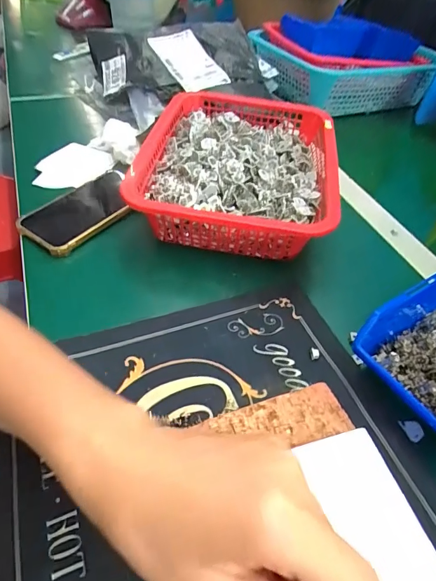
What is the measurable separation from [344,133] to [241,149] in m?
0.368

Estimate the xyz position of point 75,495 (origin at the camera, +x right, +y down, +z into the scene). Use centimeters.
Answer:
(-6.2, 8.8, 16.8)

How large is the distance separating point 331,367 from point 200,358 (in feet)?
0.372

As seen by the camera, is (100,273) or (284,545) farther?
(100,273)

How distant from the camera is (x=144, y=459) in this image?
166mm

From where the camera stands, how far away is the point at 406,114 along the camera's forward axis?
732 mm

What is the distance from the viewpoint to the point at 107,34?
0.632m

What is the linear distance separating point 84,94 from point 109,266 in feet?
1.203

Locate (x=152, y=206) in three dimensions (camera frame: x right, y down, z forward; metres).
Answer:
(-0.062, -0.079, 0.369)

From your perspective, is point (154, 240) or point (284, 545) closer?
point (284, 545)

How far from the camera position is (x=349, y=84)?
2.139 feet

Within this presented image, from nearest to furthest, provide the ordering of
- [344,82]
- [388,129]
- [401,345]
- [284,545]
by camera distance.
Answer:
1. [284,545]
2. [401,345]
3. [344,82]
4. [388,129]

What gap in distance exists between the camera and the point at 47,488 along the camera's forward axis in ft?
0.854

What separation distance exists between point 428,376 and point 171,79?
0.508 meters

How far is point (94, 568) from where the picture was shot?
0.231 metres

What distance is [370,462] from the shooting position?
23.9cm

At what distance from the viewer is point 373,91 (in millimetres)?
679

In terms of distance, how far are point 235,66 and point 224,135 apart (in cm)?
24.2

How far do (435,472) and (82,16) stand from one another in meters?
1.074

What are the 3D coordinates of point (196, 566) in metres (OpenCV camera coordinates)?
(-0.008, 0.096, 0.136)

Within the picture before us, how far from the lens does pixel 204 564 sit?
134 millimetres

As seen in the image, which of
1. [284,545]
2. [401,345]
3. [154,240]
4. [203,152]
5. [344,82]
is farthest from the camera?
[344,82]

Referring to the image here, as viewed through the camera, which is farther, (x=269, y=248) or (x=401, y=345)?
(x=269, y=248)
